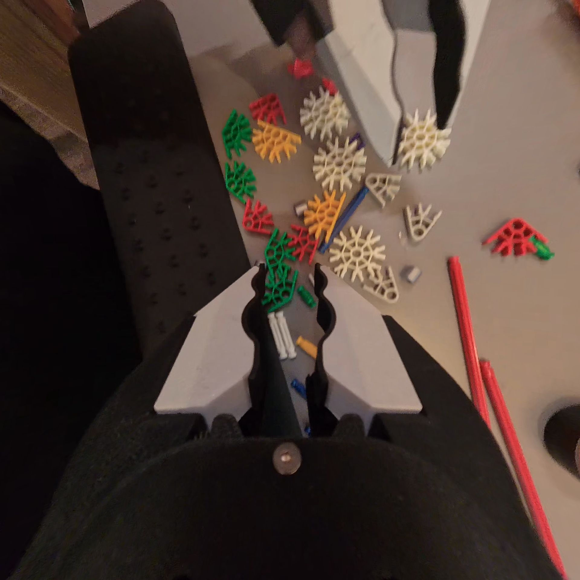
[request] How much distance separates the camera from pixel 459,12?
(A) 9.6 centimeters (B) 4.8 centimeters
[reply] A
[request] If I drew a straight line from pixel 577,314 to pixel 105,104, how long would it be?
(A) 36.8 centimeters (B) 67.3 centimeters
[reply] A
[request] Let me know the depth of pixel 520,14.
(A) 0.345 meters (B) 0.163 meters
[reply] B
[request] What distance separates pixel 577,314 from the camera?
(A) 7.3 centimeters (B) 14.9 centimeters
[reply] B
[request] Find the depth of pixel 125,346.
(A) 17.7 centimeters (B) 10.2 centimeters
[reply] A
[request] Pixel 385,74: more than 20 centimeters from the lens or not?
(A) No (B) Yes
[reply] A
